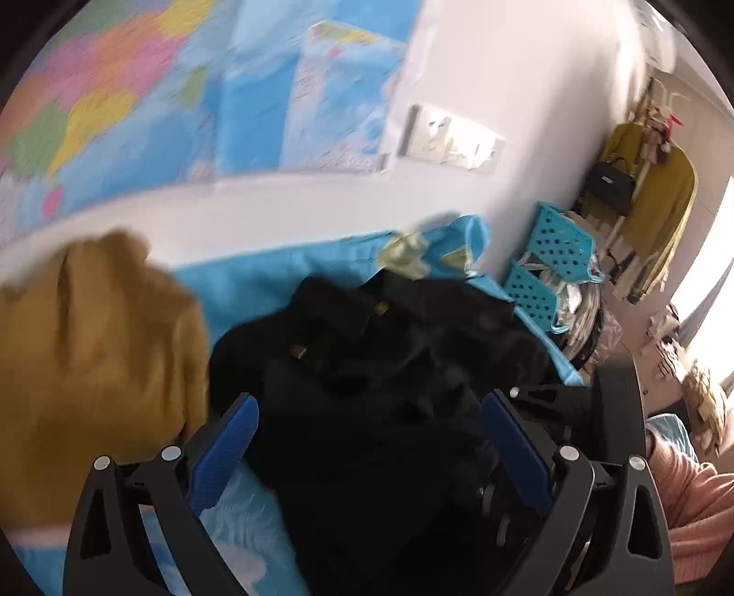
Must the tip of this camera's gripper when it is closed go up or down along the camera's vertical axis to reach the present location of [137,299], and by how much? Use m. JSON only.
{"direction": "up", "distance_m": 0.046}

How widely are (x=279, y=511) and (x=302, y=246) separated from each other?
341 mm

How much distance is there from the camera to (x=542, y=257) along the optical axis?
0.775 meters

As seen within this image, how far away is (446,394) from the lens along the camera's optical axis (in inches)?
11.08

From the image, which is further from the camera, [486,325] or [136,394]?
[486,325]

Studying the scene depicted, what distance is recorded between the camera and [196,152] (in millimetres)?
230

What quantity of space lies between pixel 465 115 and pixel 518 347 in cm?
38.6

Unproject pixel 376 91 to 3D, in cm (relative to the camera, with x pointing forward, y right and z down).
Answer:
(28.3, 0.9, -28.7)

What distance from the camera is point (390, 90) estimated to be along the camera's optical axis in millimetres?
289

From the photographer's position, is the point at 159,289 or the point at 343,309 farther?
the point at 343,309

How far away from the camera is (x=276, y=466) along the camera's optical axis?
210mm

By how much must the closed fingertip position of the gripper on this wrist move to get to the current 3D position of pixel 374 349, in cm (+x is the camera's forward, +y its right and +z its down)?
(18.5, 0.6, 0.4)

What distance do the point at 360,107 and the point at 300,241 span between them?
213mm

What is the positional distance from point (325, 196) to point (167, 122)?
0.240 m

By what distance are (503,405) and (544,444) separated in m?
0.024

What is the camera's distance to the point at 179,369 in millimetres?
154

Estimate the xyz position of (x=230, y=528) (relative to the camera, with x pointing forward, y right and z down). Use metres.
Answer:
(0.164, -0.115, 0.177)

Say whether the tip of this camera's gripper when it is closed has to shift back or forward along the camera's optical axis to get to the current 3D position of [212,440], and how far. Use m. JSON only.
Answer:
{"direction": "back", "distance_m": 0.060}

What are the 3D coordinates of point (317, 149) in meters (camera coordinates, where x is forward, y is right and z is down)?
(0.312, -0.066, -0.208)

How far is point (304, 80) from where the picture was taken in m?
0.232

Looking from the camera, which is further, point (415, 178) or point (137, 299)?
point (415, 178)

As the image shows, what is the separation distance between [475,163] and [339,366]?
452 mm

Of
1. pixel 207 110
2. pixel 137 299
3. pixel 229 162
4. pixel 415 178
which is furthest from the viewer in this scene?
pixel 415 178

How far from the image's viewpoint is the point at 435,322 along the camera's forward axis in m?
0.368

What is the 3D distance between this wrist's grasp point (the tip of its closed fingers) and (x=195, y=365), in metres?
0.123

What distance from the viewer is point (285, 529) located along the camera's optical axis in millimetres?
179

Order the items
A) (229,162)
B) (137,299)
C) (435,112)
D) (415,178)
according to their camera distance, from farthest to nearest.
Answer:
1. (415,178)
2. (435,112)
3. (229,162)
4. (137,299)
